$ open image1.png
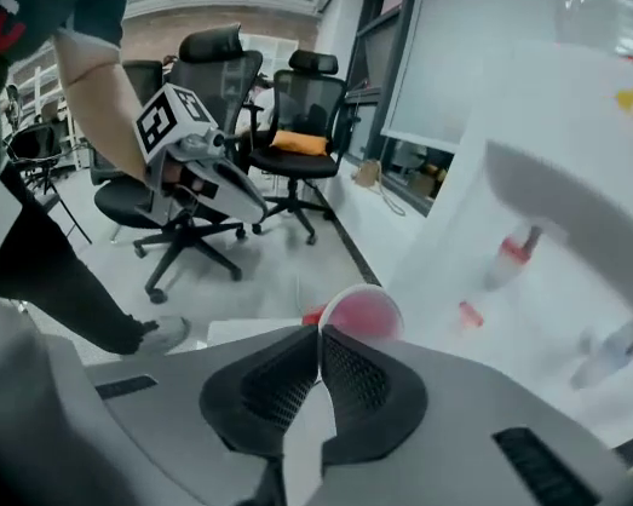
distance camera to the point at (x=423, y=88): 31.2 in.
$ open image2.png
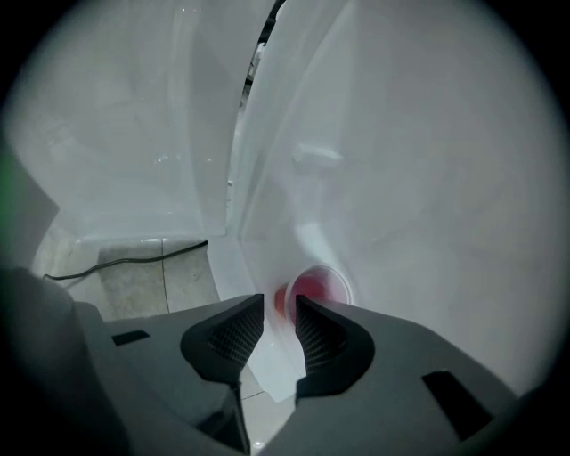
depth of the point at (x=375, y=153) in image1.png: 52.2 in.
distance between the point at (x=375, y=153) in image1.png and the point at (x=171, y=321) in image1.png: 66.0 in.
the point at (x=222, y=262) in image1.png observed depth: 32.2 in.
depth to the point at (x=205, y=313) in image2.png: 2.6 in.
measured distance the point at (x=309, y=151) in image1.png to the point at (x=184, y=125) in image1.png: 43.0 in.
